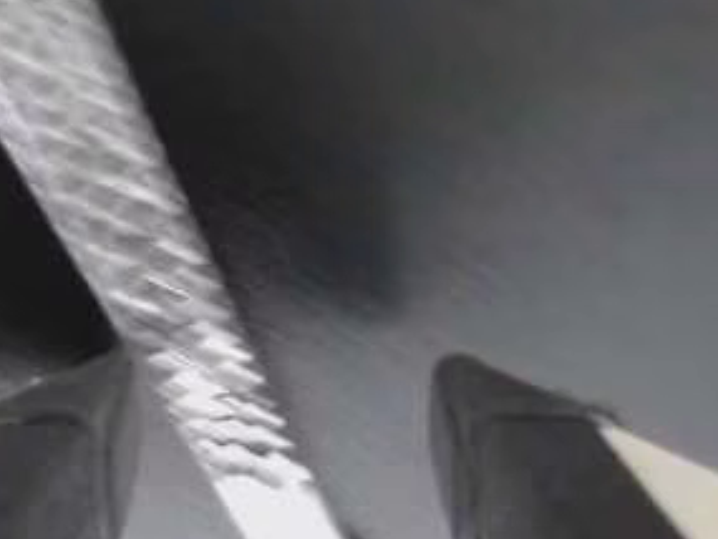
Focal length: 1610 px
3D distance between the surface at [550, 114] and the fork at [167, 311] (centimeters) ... 4.5
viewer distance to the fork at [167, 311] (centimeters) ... 16.6
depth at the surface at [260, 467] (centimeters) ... 17.5
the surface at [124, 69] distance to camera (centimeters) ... 15.8
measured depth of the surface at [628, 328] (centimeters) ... 18.3
